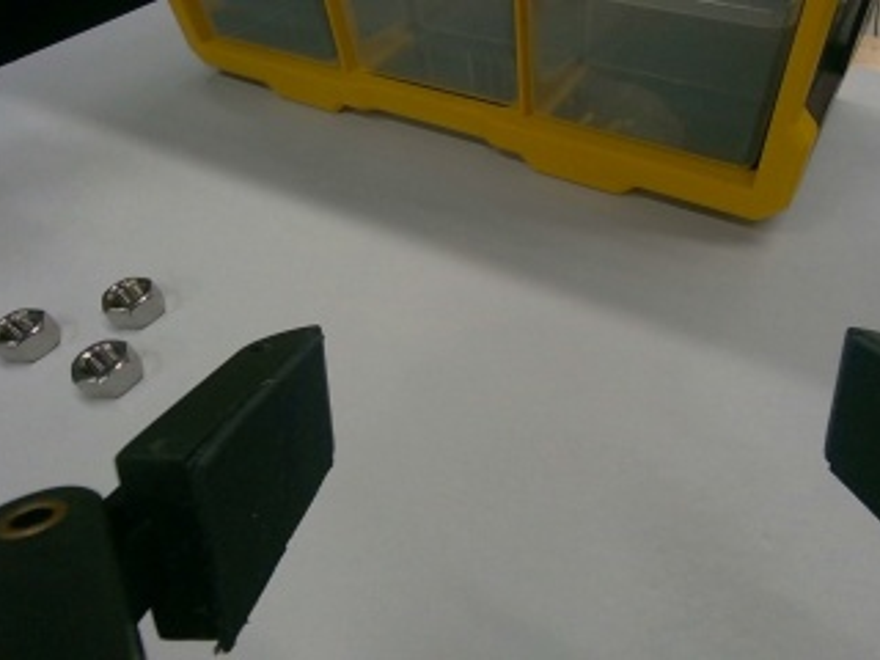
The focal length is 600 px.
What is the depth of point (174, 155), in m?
0.34
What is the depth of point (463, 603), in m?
0.18
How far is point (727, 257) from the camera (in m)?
0.27
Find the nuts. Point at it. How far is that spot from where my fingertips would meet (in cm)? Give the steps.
Where the fingertips would meet: pixel (568, 364), depth ≈ 11.2 cm
Nuts: pixel (108, 367), depth ≈ 22.7 cm
Forward = object depth − fingertip depth = 22.7 − 11.2 = 11.5 cm
Right of the fingertips ≈ -16.7 cm
Down from the fingertips ≈ 0.8 cm
Total distance = √(forward² + right² + down²) = √(11.5² + (-16.7)² + 0.8²) = 20.3 cm
